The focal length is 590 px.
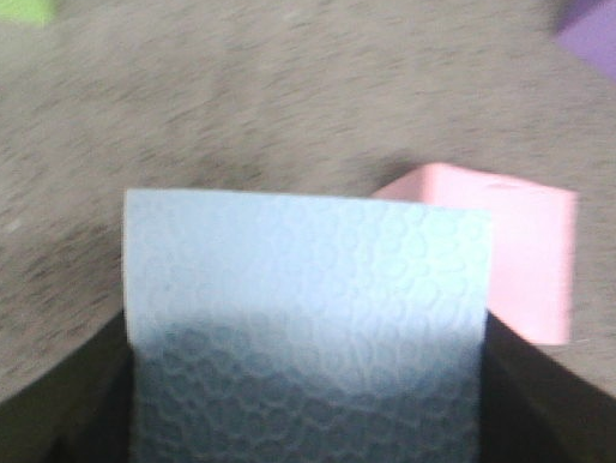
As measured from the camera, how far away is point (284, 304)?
94 millimetres

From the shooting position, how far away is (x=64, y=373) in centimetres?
8.6

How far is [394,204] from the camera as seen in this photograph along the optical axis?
0.093 metres

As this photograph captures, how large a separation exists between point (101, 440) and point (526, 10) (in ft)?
1.039

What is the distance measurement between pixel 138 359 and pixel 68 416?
2.0cm

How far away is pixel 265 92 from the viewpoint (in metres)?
0.276

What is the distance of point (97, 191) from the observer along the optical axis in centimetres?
25.0

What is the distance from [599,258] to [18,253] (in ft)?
0.907

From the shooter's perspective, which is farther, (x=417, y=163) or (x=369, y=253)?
(x=417, y=163)

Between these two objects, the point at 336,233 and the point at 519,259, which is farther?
the point at 519,259

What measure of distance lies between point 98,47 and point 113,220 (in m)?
0.079

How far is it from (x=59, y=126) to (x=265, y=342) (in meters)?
0.196

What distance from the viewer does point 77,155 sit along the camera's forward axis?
250 mm

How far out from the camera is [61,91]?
9.93 inches

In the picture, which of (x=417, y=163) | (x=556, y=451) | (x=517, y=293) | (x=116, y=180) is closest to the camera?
(x=556, y=451)

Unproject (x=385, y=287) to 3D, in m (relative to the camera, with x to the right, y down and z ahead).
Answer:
(0.012, 0.009, 0.094)

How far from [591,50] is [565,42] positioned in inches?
0.54

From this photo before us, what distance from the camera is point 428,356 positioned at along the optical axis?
95mm

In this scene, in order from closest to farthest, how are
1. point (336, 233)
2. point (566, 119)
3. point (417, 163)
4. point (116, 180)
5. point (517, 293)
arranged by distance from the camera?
point (336, 233)
point (517, 293)
point (116, 180)
point (417, 163)
point (566, 119)

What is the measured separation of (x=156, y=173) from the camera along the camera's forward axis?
0.845 feet

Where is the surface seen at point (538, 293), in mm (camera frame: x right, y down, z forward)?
(88, 23, 228)

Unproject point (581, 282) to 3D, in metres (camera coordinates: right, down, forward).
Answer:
(0.139, 0.025, 0.304)

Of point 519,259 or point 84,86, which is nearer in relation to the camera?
point 519,259
